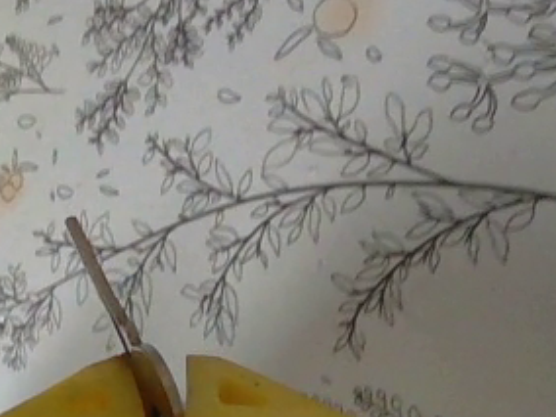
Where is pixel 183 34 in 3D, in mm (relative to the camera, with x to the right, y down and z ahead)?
(-21, -39, 168)

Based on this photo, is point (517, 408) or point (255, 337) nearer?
point (517, 408)

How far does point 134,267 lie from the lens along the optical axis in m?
0.171

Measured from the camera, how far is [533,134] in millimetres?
133

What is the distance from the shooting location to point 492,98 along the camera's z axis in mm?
137

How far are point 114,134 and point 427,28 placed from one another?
0.075m

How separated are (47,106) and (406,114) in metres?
0.092

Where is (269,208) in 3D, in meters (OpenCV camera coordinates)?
(-0.002, 0.000, 0.156)

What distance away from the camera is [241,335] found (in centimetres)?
15.7

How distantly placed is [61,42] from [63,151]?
28mm

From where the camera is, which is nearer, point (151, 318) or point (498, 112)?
point (498, 112)

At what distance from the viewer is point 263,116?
0.516ft

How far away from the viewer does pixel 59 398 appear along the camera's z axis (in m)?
0.081

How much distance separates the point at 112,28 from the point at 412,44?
7.4cm

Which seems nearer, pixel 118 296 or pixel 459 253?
pixel 459 253

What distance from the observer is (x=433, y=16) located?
142 millimetres

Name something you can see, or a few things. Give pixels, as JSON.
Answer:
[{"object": "key", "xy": [108, 290]}]

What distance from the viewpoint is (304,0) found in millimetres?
154
